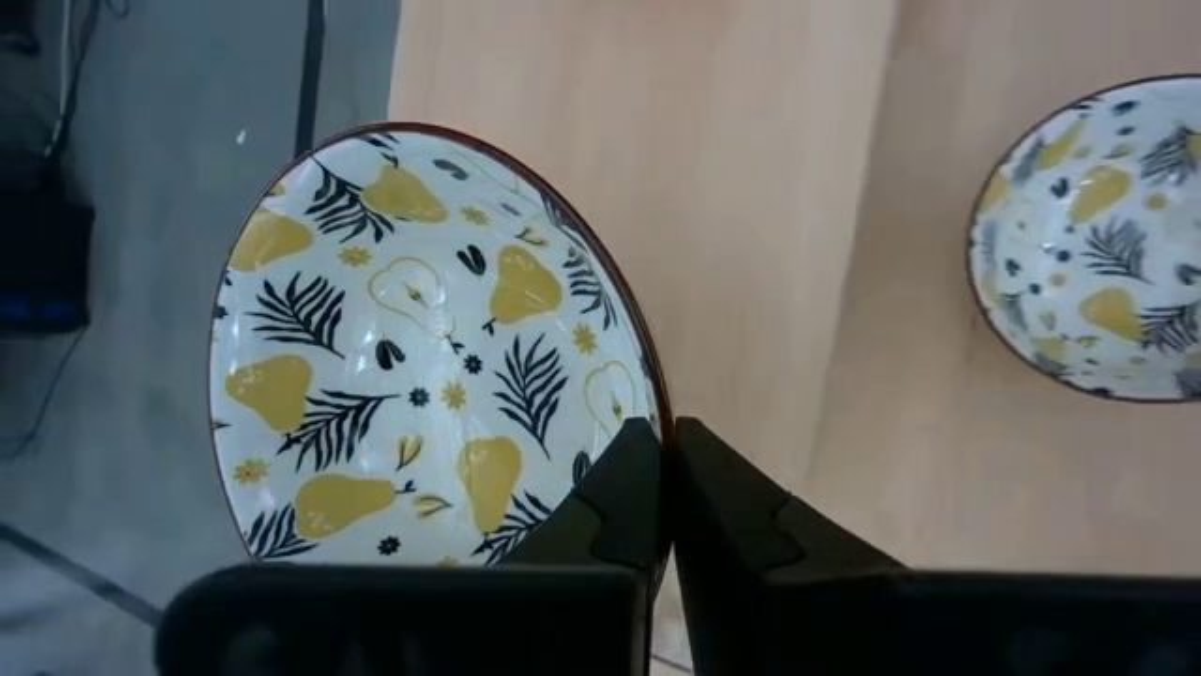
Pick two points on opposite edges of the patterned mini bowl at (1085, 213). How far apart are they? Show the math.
Actual size ≈ 11.3 cm
Edges: (1084, 98), (1084, 391)
Size in the image = 391 - 98 = 293 px
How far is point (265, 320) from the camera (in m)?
0.143
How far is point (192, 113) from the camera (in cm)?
179.0
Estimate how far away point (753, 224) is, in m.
0.195
